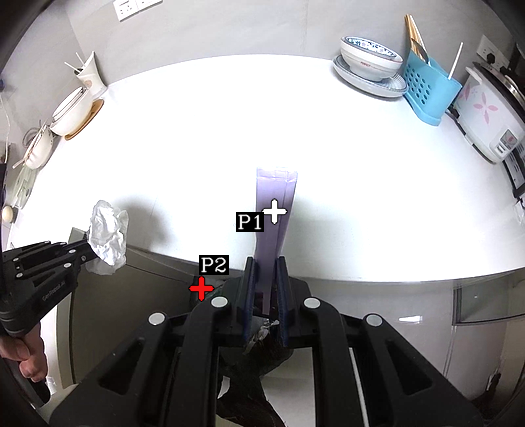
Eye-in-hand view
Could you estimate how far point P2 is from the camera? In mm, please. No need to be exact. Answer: About 965 mm.
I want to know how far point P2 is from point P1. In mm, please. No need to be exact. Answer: About 992 mm.
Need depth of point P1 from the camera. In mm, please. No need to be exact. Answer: About 120 mm.
